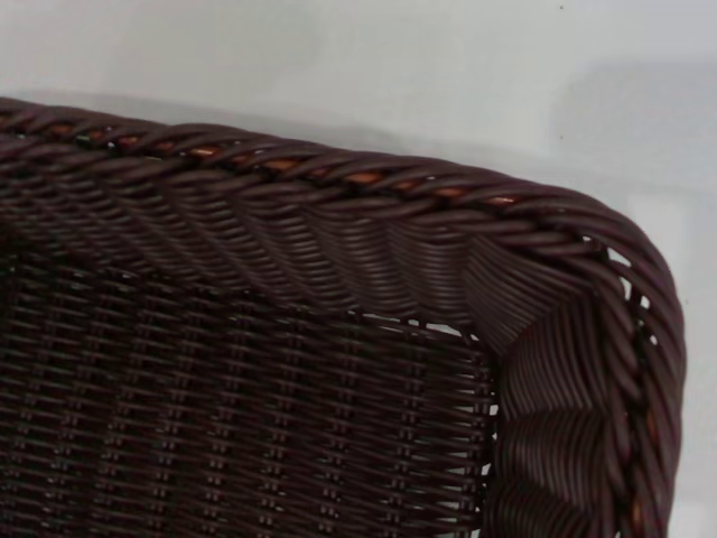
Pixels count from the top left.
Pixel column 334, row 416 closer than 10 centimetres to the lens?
no
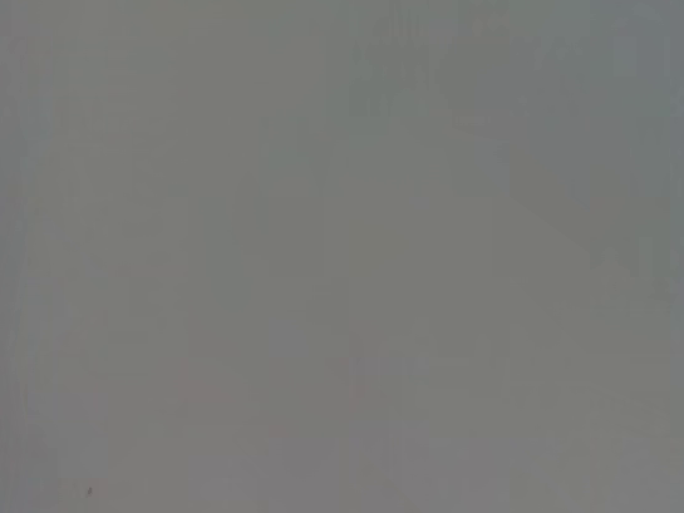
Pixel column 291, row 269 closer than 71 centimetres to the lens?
yes
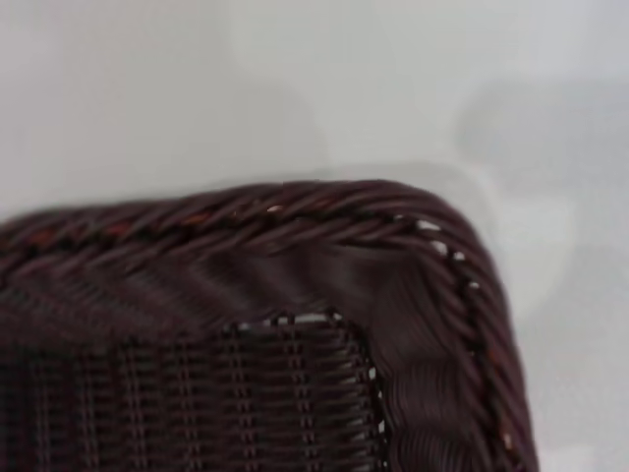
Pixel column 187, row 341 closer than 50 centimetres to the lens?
yes
